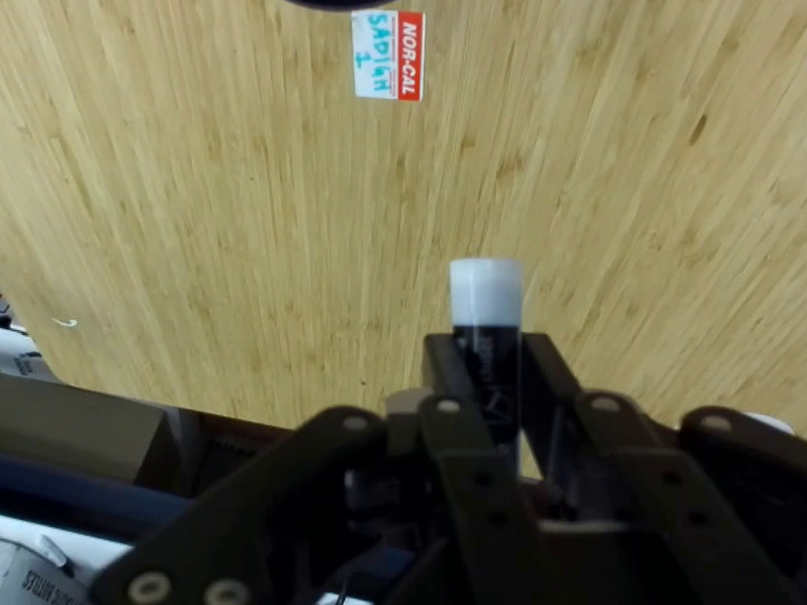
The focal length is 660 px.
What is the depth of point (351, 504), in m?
0.12
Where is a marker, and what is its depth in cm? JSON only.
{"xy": [483, 277], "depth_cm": 16.8}
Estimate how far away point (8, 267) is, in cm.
57.8
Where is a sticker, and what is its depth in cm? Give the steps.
Location: (387, 29)
Endpoints: (354, 56), (423, 56)
Apparent size = 423 - 354 = 69 px
True size ≈ 3.7 cm
Distance = focal length * true size / apparent size = 660 * 3.7 / 69 = 35.4 cm
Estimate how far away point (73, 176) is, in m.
0.47
